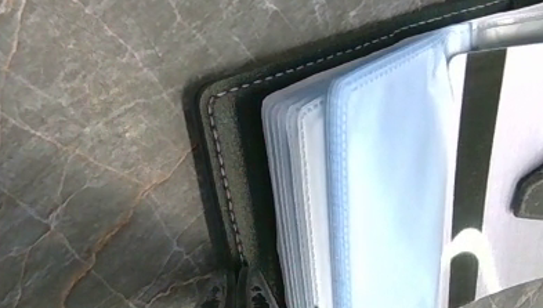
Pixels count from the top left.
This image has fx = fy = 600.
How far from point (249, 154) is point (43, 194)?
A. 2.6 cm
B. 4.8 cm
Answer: B.
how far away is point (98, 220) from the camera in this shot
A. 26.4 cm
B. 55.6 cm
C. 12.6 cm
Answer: C.
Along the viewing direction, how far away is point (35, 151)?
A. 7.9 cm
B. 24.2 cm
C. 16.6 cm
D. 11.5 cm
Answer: D.
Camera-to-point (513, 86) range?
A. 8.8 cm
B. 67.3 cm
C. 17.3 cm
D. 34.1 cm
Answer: C.
